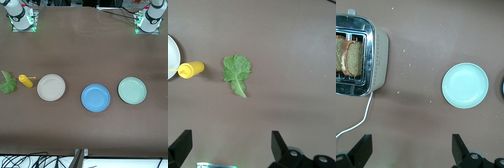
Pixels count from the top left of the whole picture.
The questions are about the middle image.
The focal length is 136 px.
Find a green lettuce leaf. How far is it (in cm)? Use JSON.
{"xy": [237, 71], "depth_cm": 53.8}
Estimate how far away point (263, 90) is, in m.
0.576
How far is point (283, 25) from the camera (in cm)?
52.0
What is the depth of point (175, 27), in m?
0.520
